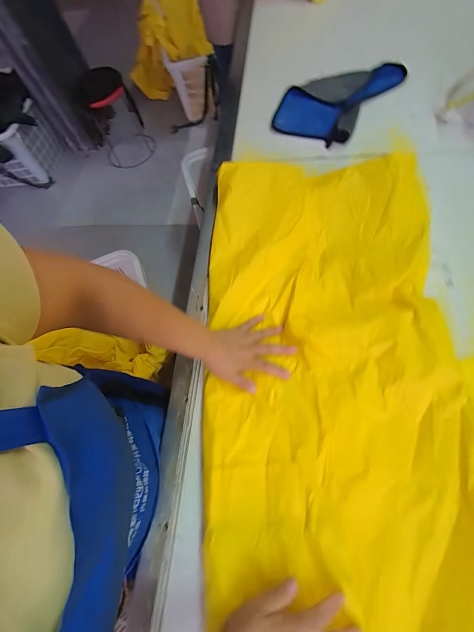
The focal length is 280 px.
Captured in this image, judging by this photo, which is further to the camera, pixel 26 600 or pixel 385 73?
pixel 385 73

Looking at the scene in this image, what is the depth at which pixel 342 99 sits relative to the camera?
2.649 feet

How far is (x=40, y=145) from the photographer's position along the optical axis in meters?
1.933

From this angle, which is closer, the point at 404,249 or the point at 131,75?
the point at 404,249

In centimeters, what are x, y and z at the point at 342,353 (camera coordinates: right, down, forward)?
(18.2, 6.5, 48.2)

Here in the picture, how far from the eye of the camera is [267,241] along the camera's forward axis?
1.913ft

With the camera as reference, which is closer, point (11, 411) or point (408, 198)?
point (11, 411)

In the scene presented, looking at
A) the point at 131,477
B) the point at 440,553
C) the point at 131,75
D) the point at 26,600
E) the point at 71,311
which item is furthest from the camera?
the point at 131,75

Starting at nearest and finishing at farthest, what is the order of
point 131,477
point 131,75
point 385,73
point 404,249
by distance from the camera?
point 131,477
point 404,249
point 385,73
point 131,75

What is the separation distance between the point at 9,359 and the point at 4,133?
219.7 cm

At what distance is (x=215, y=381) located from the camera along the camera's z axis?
0.476m

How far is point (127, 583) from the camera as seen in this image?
394 millimetres

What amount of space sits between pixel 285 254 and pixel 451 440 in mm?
406

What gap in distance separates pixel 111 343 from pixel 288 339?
0.913m

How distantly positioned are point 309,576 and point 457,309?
496 millimetres

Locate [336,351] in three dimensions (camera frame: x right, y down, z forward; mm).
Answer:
(173, 61, 485)

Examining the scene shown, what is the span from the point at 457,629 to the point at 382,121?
3.315 feet

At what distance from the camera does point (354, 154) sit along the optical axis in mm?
716

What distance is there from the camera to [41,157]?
199.6 centimetres

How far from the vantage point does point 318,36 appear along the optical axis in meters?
1.203

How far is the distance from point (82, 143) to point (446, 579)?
284.9 cm

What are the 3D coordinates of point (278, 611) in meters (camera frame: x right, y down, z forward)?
(0.048, 0.343, 0.325)

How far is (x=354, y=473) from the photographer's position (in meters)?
0.408
